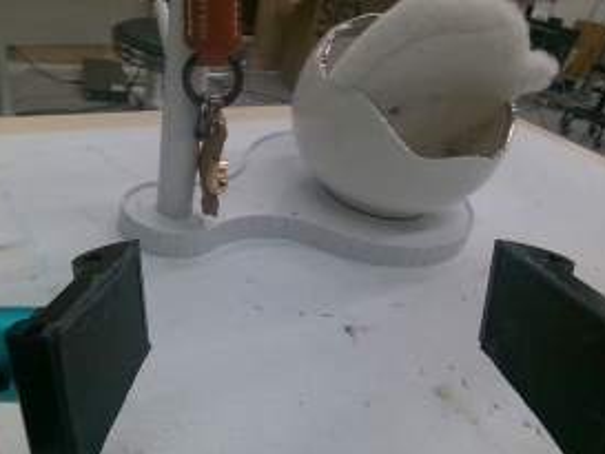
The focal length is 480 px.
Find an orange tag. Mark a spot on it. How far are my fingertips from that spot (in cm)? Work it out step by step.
Where the fingertips would meet: pixel (313, 297), depth ~ 11.4 cm
Orange tag: pixel (204, 38), depth ~ 20.3 cm
Ahead = object depth - fingertip depth = 20.3 - 11.4 = 8.9 cm
Right of the fingertips ~ -3.8 cm
Down from the fingertips ~ -10.4 cm
Total distance = sqrt(ahead**2 + right**2 + down**2) = sqrt(8.9**2 + (-3.8)**2 + (-10.4)**2) = 14.2 cm
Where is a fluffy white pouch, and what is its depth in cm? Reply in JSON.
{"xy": [439, 60], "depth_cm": 24.9}
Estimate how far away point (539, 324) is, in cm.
8.6
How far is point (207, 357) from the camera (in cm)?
20.9
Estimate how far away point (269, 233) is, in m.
0.292
